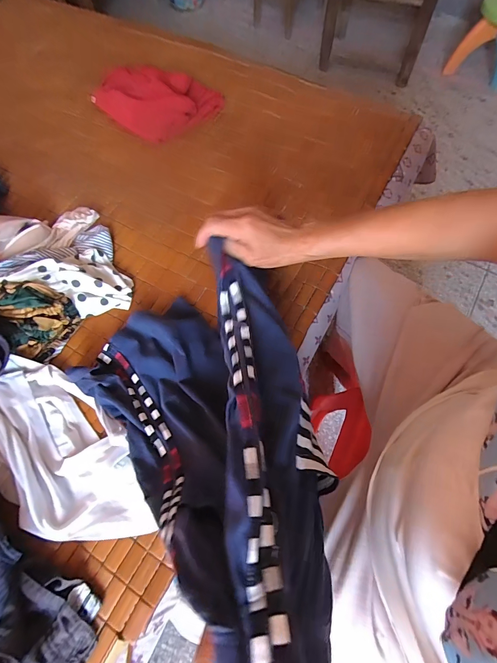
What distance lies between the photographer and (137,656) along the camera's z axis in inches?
15.05

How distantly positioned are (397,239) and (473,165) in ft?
4.124

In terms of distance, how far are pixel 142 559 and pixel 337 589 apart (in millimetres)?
244

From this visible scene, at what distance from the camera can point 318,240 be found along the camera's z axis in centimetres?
36.4

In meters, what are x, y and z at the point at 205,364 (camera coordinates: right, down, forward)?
(-0.063, 0.048, 0.474)

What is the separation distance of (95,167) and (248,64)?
438 mm

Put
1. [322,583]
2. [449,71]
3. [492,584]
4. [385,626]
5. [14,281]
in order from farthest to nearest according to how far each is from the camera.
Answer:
[449,71], [14,281], [385,626], [322,583], [492,584]

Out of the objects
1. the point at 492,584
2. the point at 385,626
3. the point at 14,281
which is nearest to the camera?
the point at 492,584

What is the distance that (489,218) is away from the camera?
30.5 cm

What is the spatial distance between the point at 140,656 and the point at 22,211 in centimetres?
76.2

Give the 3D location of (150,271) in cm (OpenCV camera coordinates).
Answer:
(-18.1, -11.1, 59.2)

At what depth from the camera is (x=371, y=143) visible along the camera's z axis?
0.655 m

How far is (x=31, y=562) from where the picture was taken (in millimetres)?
396

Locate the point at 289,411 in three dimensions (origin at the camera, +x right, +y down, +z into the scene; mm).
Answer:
(40, 79, 316)

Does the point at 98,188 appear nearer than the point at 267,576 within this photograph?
No

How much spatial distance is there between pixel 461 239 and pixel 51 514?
23.17 inches

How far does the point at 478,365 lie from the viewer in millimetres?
378

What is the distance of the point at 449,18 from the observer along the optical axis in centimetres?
142.2

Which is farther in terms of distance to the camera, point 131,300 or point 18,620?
point 131,300

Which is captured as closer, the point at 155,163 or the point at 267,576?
the point at 267,576

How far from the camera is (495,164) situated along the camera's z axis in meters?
1.242

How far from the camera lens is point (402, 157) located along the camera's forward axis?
2.127ft

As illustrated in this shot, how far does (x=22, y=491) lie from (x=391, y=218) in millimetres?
570
